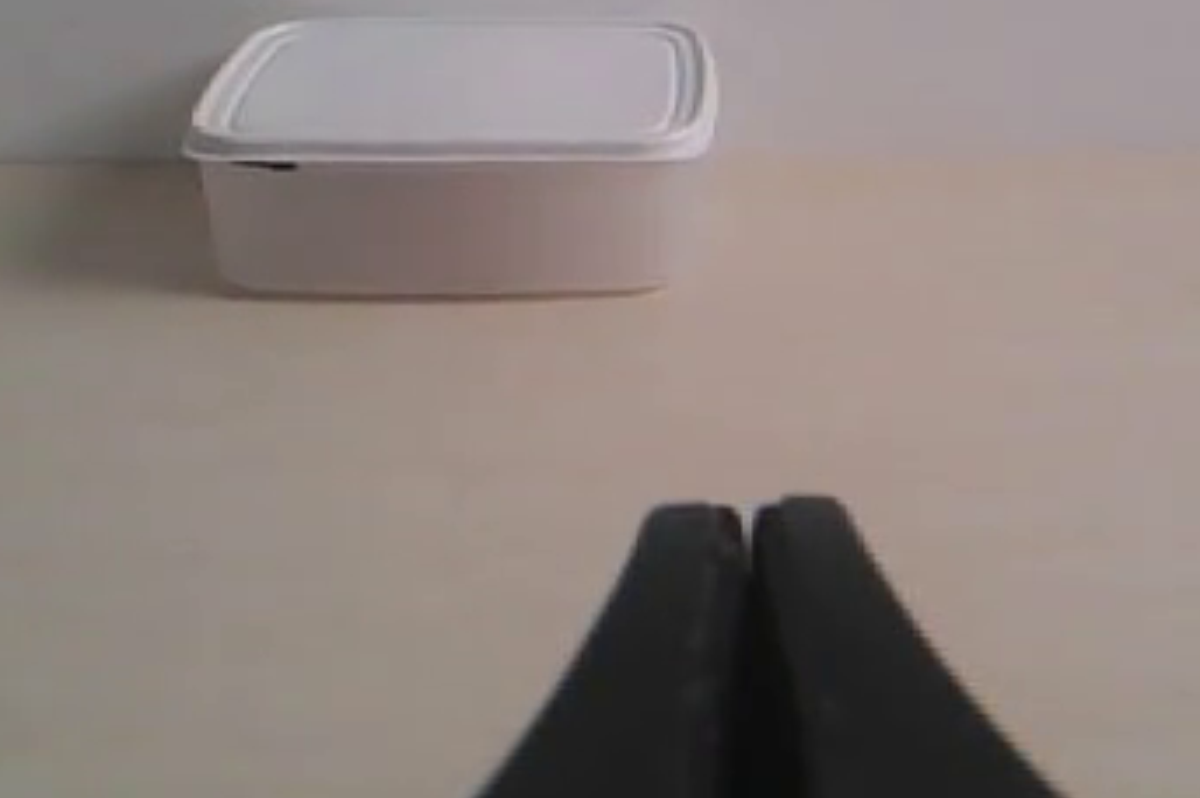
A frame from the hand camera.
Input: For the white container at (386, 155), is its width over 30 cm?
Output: no
